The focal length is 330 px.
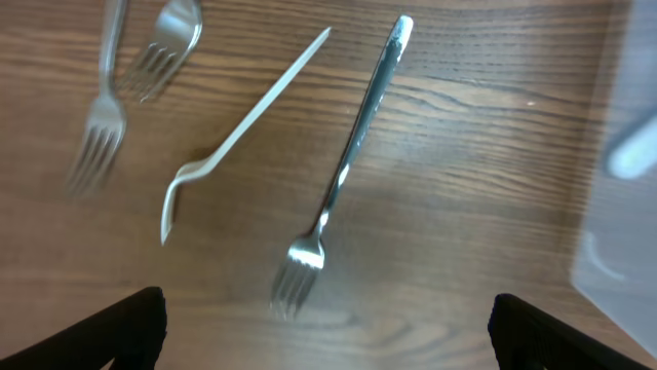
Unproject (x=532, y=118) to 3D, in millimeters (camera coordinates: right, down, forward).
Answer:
(123, -41, 200)

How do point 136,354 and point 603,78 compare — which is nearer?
point 136,354

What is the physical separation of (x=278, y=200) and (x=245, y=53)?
0.094m

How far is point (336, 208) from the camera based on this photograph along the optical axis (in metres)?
0.218

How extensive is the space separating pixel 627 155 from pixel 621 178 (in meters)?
0.014

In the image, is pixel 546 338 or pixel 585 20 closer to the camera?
pixel 546 338

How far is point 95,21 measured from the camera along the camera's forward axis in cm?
20.7

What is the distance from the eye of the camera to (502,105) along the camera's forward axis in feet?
0.657

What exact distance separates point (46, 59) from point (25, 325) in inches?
7.71

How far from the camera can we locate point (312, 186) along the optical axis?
0.710 ft

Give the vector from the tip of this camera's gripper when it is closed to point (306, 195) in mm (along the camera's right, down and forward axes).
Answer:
(-14, -27, 123)

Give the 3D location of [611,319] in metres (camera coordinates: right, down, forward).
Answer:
(0.187, 0.088, 0.219)

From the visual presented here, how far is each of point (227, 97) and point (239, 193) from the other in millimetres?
62

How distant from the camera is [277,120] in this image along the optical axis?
0.691 feet

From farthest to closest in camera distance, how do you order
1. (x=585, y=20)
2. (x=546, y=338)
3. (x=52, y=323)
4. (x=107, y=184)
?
(x=52, y=323)
(x=107, y=184)
(x=585, y=20)
(x=546, y=338)

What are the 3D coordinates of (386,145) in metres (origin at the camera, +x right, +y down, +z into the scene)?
(0.036, -0.025, 0.209)

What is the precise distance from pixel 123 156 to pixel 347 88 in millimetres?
155

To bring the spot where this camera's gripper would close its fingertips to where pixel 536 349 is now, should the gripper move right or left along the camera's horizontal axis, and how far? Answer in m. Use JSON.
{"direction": "right", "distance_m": 0.049}

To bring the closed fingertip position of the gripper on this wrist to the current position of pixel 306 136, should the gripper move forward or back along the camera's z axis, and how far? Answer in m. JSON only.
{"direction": "forward", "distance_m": 0.116}

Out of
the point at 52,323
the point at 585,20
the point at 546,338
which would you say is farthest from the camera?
the point at 52,323

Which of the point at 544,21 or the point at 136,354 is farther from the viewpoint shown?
the point at 544,21

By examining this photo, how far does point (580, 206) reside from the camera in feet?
0.681

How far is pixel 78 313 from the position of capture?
0.802ft

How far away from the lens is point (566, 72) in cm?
19.5

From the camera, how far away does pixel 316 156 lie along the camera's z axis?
21.3cm

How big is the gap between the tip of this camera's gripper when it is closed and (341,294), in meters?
0.139

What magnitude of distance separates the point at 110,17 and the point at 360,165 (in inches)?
7.15
